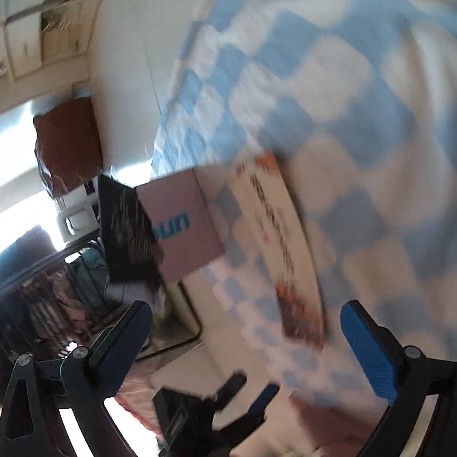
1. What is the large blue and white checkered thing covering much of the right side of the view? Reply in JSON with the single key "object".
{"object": "checkered cloth"}
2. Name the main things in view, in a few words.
checkered cloth, long printed item, pinkish box, black rack, brown bag, gripper
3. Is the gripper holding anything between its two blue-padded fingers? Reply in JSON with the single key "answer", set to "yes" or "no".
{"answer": "no"}
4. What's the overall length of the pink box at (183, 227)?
0.149 m
